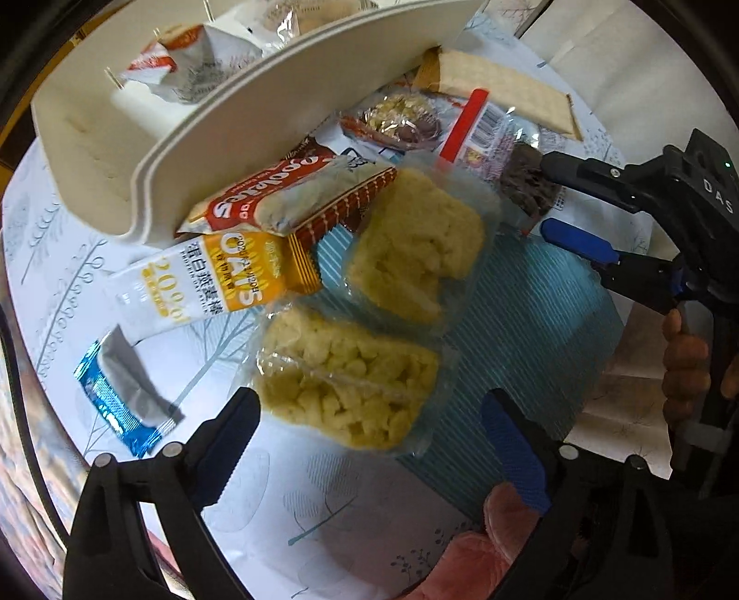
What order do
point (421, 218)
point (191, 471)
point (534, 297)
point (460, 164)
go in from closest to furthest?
point (191, 471)
point (421, 218)
point (460, 164)
point (534, 297)

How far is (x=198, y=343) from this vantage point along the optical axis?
0.466 feet

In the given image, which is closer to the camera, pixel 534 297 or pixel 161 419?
pixel 161 419

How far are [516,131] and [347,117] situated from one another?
114 mm

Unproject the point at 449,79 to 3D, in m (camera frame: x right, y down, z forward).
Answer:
(0.056, -0.158, 0.138)

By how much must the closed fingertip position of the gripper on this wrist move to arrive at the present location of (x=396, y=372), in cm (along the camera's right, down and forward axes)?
(1.4, -0.7, 0.0)

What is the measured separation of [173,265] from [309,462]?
0.132m

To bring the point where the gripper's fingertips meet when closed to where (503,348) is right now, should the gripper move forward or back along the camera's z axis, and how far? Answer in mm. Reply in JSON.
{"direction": "forward", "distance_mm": 41}

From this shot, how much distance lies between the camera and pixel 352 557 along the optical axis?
14.9cm

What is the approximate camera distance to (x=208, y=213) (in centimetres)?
9.2

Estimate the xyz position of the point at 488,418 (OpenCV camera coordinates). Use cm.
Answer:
(4.7, 4.1, 9.9)

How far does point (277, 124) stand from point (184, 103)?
128mm

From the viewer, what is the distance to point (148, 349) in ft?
0.445

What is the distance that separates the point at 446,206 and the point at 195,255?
0.124m

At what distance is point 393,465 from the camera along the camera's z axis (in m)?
0.157

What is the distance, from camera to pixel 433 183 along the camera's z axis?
0.128 meters

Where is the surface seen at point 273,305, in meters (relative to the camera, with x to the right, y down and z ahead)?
(-0.044, -0.004, 0.127)

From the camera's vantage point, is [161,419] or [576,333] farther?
[576,333]

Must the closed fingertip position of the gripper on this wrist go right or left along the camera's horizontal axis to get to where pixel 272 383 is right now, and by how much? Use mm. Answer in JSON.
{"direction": "left", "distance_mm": 42}

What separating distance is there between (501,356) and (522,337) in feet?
0.071

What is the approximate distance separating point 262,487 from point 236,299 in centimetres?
11.5

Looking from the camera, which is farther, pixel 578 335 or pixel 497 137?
pixel 578 335

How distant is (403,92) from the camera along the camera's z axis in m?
0.152

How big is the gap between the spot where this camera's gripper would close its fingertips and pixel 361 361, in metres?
0.014

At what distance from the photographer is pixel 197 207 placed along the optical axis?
0.096 meters

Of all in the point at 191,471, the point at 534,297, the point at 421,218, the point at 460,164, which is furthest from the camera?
the point at 534,297

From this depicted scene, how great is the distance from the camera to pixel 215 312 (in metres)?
0.132
